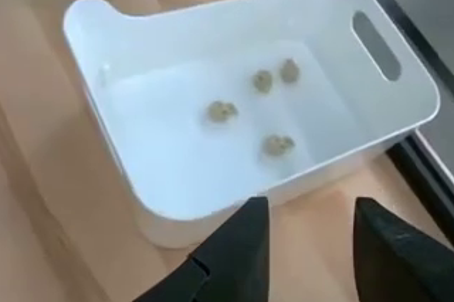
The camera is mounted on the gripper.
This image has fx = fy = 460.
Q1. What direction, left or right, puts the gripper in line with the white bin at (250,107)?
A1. Left, judging by the image.

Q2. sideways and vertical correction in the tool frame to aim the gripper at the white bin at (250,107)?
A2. You'd move 0.031 m left and 0.035 m down.

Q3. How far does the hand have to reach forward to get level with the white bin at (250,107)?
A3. Around 0.227 m forward.

